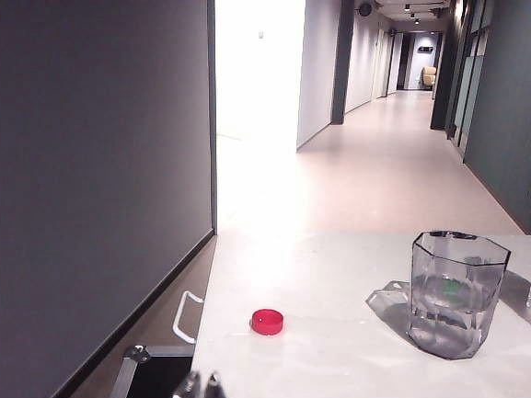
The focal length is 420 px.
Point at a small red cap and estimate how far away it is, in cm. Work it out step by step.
Pixel: (268, 321)
Opposite edges: (251, 322), (282, 322)
Apparent size = 282 - 251 = 31 px
True size ≈ 3.3 cm
Depth = focal length × true size / apparent size = 420 × 3.3 / 31 = 44.7 cm
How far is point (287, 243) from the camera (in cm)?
67.5
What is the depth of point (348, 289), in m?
0.536
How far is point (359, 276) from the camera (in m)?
0.570
